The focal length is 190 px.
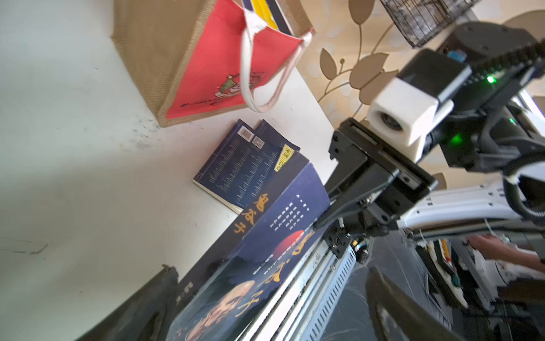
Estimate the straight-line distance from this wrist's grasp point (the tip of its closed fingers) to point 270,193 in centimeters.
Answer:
4.4

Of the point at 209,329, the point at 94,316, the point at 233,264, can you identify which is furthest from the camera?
the point at 94,316

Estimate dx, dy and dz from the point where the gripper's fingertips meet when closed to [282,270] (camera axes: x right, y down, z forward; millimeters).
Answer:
(10, 40, 87)

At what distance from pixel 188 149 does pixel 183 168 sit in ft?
0.136

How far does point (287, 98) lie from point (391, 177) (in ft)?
1.633

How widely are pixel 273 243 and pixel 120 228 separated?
0.256 m

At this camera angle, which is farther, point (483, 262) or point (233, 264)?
point (483, 262)

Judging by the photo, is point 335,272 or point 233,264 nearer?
point 233,264

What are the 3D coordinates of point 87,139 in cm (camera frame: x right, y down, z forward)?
(-28.1, -4.3, 28.9)

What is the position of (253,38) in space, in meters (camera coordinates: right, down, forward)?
(-0.025, -0.169, 0.260)

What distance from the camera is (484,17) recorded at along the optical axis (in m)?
0.446

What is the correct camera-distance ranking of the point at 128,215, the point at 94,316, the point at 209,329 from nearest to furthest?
the point at 209,329, the point at 94,316, the point at 128,215

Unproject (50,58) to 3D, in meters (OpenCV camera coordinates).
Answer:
(-0.352, -0.164, 0.301)

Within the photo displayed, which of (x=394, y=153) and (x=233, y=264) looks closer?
(x=233, y=264)

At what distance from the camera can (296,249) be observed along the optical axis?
6.85 inches

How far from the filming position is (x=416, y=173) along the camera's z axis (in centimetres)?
18.8

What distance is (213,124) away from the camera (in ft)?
1.398

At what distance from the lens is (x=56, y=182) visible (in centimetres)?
25.3

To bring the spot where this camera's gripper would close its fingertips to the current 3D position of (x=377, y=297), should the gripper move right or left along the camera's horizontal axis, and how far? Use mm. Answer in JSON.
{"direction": "right", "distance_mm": 46}

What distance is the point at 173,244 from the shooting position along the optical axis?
30.0 cm

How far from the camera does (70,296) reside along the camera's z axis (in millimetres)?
224

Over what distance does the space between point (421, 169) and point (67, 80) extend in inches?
19.96

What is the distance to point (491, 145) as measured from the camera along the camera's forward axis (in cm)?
21.7

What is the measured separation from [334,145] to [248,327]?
30.9 centimetres

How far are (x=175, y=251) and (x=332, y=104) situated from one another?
70.9 cm

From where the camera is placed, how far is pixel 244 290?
157 mm

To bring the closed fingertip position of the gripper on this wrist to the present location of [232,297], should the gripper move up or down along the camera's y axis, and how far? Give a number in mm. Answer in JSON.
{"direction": "down", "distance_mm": 43}
